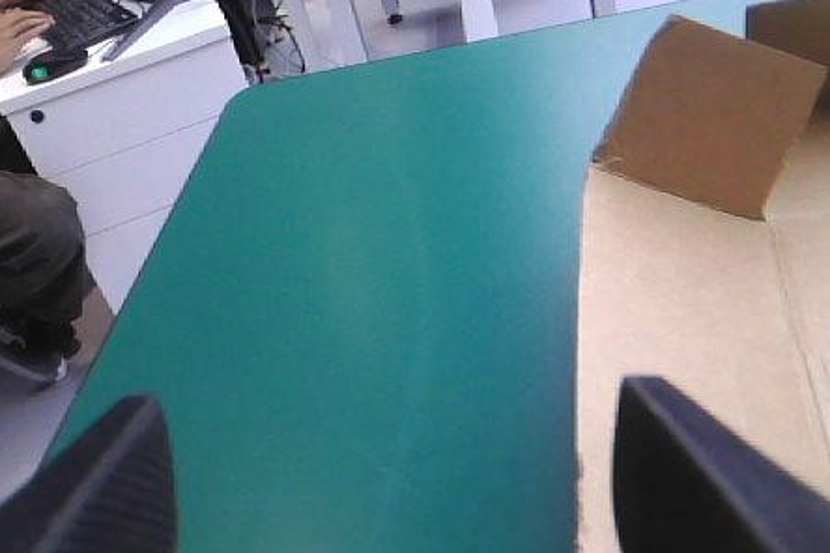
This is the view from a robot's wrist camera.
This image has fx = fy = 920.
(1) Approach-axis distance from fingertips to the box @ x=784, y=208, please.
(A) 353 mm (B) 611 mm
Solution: (A)
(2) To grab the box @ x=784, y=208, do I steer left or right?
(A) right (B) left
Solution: (A)
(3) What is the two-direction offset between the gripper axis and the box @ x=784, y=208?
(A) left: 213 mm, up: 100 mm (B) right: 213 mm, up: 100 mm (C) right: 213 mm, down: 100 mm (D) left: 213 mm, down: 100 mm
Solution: (C)
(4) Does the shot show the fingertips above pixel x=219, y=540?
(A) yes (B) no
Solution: (A)
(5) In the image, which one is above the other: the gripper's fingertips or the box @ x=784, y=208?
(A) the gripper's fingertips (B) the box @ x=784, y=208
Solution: (B)
